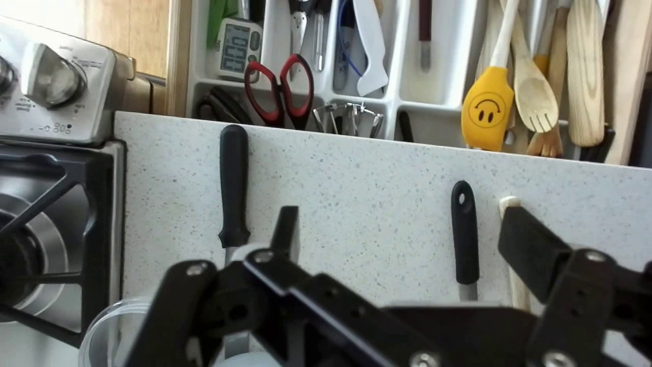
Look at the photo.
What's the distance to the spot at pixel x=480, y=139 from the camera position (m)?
0.522 meters
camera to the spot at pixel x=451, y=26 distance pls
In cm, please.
55.1 centimeters
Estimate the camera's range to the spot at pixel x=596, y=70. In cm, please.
52.6 centimeters
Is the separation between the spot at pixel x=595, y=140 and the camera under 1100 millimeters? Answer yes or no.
yes
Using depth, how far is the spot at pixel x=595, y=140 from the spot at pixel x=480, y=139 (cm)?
16.3 centimeters
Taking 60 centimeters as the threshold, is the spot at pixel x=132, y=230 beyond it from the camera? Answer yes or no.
no
